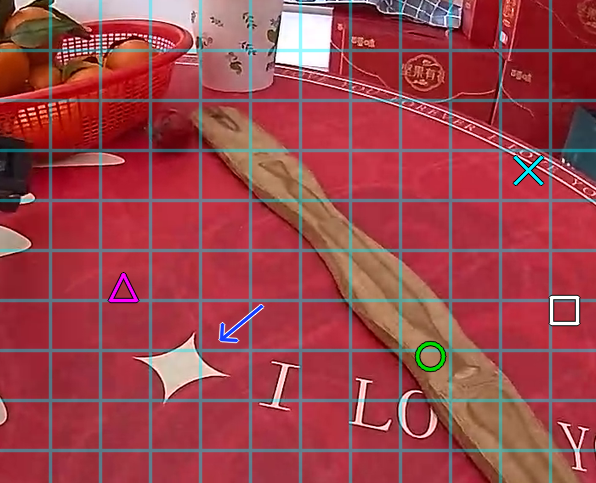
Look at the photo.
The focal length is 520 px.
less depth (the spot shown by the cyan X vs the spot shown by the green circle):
spot shown by the green circle
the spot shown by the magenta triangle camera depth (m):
0.186
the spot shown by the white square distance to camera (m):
0.202
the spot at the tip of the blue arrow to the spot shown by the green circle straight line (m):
0.068
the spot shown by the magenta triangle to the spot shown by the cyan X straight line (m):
0.252
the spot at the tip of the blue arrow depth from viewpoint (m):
0.169
